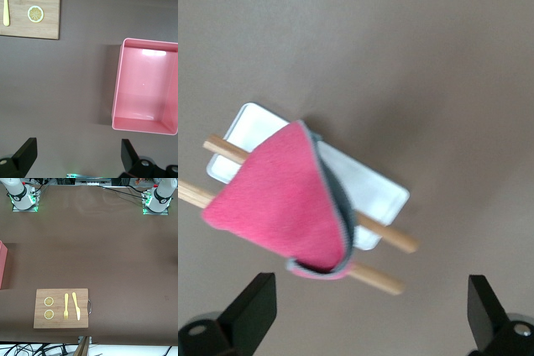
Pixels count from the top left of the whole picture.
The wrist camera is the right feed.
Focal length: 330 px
With 6.4 cm more along my pointing direction, would I still be short of the cloth seen at <277, 197>?
A. Yes
B. No
A. Yes
Is the cloth seen at <277, 197> on the gripper's line, within 4 cm?
A. Yes
B. No
B. No
